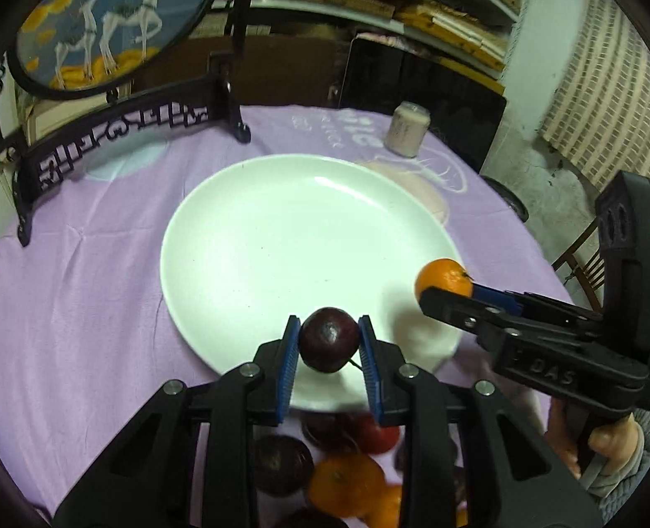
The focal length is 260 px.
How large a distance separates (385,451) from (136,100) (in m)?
0.455

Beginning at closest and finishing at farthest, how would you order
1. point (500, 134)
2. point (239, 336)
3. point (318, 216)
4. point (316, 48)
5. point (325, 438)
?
point (325, 438) < point (239, 336) < point (318, 216) < point (316, 48) < point (500, 134)

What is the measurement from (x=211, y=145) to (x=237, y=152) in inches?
1.95

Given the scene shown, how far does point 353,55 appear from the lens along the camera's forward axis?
0.728 metres

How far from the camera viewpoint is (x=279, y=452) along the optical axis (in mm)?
110

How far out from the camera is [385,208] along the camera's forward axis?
27.3cm

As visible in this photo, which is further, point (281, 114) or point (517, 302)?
point (281, 114)

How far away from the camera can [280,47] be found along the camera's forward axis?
2.305ft

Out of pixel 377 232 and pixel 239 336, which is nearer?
pixel 239 336

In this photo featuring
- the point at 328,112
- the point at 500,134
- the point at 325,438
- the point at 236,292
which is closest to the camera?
the point at 325,438

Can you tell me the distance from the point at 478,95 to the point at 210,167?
133.0 cm

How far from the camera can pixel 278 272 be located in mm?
206

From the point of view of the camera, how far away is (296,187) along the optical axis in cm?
26.6

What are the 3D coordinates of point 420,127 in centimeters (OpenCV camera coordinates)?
(15.8, -22.5, 36.1)

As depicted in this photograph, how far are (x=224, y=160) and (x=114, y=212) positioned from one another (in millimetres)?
160

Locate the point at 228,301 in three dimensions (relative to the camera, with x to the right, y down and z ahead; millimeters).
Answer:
(-71, 28, 179)

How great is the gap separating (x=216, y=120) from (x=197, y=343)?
374mm

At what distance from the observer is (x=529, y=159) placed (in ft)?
3.378

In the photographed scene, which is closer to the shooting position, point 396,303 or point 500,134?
point 396,303

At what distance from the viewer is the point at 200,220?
0.650 ft

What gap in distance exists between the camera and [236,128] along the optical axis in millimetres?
333

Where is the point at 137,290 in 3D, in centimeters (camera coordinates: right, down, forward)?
(-15.4, 2.3, 16.8)

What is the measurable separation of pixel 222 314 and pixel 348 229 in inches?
5.79
